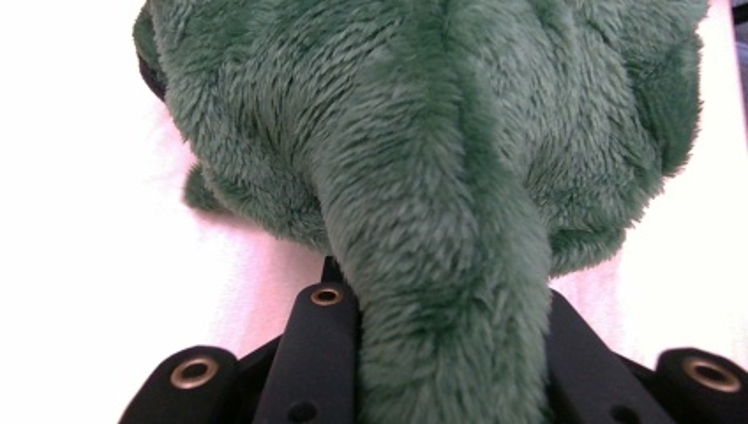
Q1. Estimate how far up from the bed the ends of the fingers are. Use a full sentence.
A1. To bring its tips level with the bed, the hand must descend 0.03 meters.

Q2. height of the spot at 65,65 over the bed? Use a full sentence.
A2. Measured up from the bed, the spot at 65,65 is at 0.00 meters.

